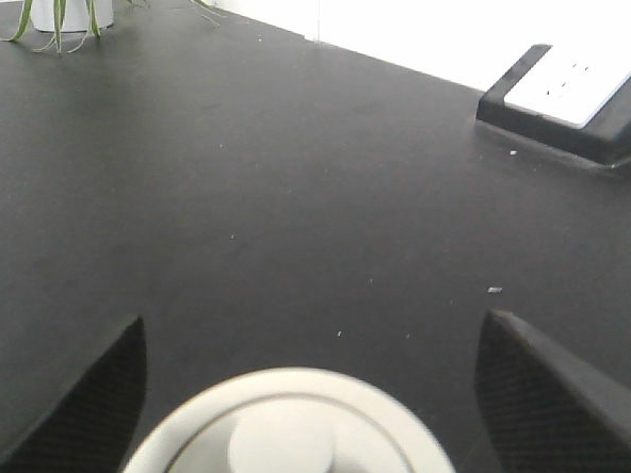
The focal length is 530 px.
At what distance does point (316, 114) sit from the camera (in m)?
0.57

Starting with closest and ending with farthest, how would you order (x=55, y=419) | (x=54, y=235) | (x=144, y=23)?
1. (x=55, y=419)
2. (x=54, y=235)
3. (x=144, y=23)

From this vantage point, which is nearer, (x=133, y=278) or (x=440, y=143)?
(x=133, y=278)

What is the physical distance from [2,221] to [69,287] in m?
0.11

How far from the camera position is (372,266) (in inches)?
13.02

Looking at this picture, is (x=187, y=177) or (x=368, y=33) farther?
(x=368, y=33)

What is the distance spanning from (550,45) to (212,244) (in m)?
0.42

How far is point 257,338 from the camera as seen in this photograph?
0.28 metres

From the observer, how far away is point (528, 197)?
0.41m

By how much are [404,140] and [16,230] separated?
1.115ft

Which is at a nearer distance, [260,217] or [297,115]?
[260,217]

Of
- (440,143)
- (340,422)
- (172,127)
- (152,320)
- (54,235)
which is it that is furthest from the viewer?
(172,127)

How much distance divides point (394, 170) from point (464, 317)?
191mm

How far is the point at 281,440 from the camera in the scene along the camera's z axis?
0.356ft

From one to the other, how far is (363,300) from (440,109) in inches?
13.86

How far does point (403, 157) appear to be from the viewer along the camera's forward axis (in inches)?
18.69

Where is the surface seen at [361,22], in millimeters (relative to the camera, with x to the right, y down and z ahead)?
(71, -326, 791)

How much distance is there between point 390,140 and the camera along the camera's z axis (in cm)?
50.9

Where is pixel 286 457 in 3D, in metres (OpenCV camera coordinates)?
(-0.006, 0.044, 0.106)

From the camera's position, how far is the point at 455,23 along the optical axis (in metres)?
0.65

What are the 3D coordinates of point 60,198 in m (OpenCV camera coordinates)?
(-0.199, -0.030, 0.410)

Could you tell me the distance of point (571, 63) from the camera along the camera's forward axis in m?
0.51

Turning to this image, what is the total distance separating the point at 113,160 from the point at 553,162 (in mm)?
391
